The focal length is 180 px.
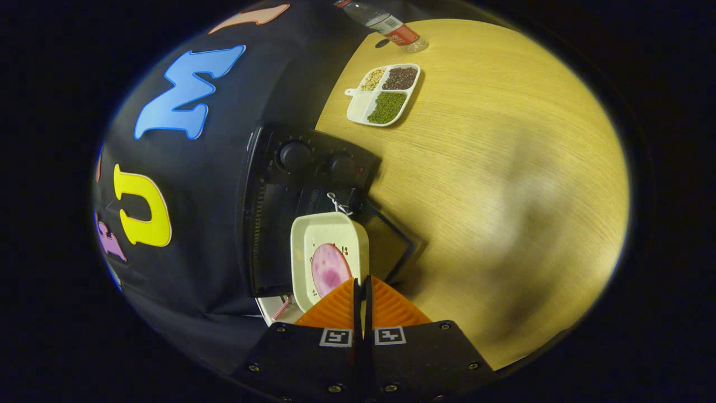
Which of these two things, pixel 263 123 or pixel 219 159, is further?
pixel 219 159

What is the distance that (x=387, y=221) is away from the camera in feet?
0.843

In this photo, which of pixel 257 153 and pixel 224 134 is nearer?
pixel 257 153

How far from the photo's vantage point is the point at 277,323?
6.2 cm

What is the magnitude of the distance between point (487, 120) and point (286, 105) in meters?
0.478

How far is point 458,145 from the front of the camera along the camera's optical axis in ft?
0.605

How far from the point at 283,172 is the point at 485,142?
0.791ft

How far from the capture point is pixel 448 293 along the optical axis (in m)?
0.184

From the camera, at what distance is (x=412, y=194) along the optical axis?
23.7 centimetres

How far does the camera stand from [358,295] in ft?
0.362

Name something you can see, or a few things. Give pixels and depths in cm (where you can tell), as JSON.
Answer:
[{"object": "lowered glass door", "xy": [386, 240]}, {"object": "shallow cream dish", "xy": [301, 257], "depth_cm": 22.8}, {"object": "dark oven", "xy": [285, 213], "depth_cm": 24.1}]

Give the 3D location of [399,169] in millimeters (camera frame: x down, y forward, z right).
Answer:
(-59, 255, 58)

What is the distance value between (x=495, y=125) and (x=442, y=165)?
9.5 centimetres

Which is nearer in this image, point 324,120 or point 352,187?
point 352,187

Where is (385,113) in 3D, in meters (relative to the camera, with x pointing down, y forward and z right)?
(-0.173, 0.261, 0.043)

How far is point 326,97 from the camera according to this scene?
0.448 metres

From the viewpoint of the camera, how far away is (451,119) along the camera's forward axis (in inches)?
7.36

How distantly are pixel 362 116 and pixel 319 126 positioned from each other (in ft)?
0.712
